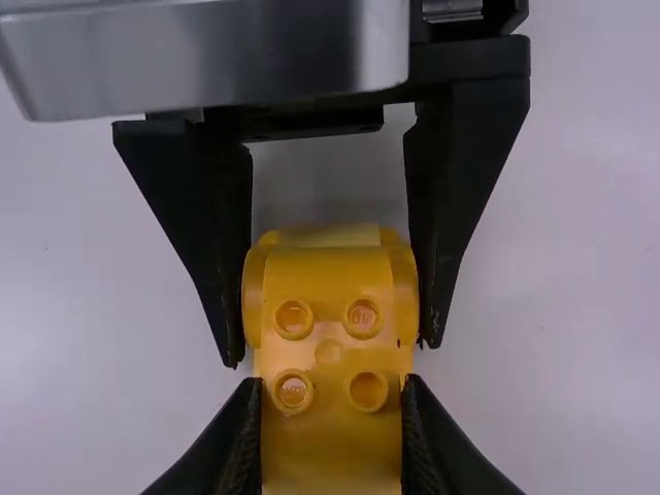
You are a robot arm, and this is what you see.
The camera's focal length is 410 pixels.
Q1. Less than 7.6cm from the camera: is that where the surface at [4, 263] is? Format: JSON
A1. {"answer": false}

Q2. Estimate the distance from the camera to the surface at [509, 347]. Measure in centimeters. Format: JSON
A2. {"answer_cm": 14.3}

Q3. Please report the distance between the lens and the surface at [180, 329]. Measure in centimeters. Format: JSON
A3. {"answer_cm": 14.8}

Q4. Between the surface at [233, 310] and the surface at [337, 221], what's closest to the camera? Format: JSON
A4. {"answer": "surface at [233, 310]"}

